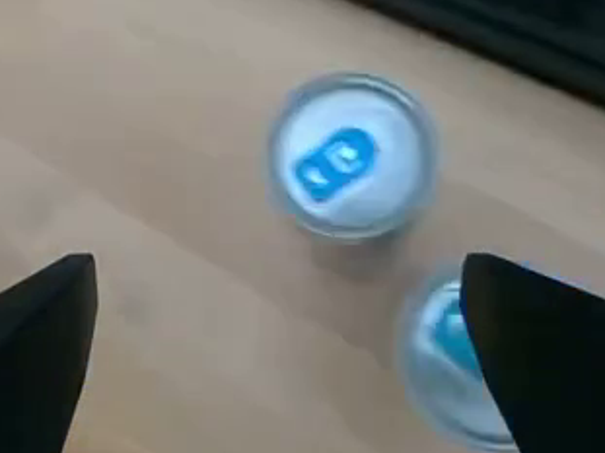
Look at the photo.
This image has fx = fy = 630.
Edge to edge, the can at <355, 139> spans 4.9 cm.
